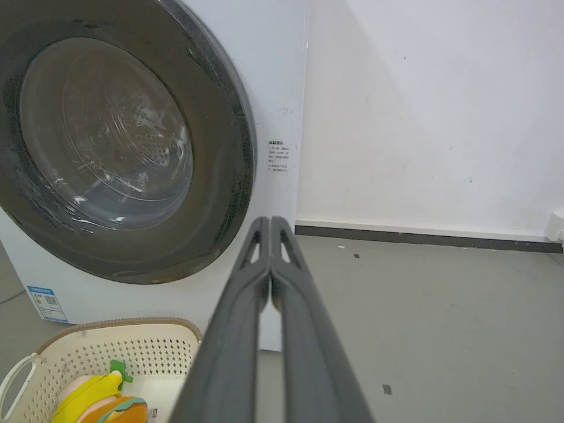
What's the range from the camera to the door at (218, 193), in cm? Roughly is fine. 42 centimeters
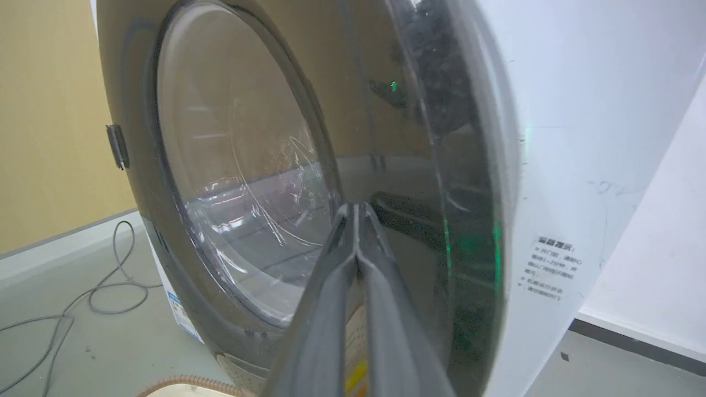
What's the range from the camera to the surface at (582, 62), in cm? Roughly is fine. 14 centimeters
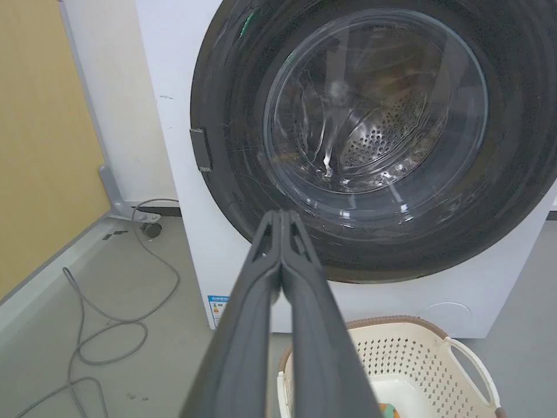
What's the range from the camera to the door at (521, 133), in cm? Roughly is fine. 35 centimeters
